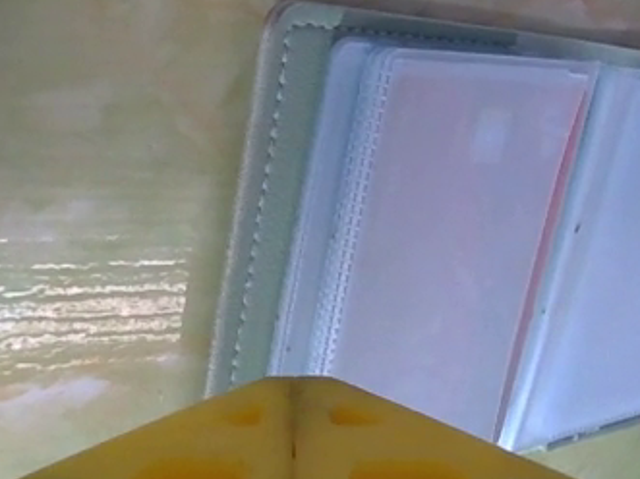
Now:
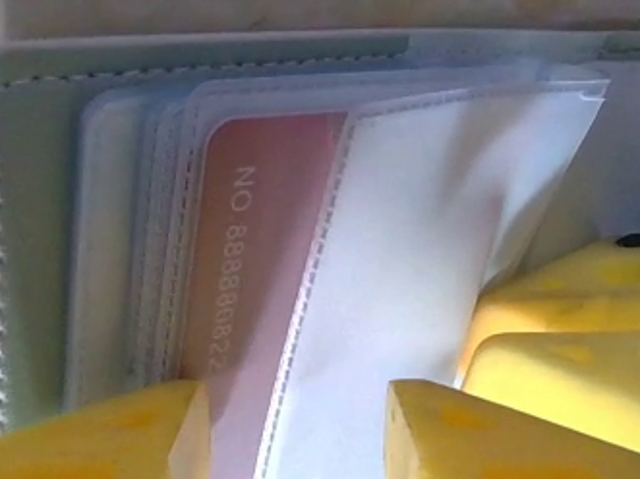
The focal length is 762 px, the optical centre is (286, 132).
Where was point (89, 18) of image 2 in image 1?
[326, 1]
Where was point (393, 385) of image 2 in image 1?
moved
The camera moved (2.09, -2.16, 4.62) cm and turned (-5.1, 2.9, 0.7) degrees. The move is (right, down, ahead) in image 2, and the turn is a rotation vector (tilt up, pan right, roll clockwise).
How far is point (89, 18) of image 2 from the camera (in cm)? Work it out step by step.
Match in image 1: (326, 1)
Lens distortion: small
With the camera's turn undone = (326, 1) rotated by (5.1, -2.9, -0.7) degrees = (286, -70)
Disparity in x = 286 - 89 = 197 px
Pixels from centre = 286 - 286 = 0 px
Depth = (focal length · move right - pixels from centre · move ahead) / disparity = (762 · 2.09 - 0 · 4.62) / 197 = (1592.58 - 0) / 197 = 1592.58 / 197 = 8.1 cm
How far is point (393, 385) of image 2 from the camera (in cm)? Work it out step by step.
Match in image 1: it moved, so can't triangulate
Estimated depth ≈ 8.9 cm
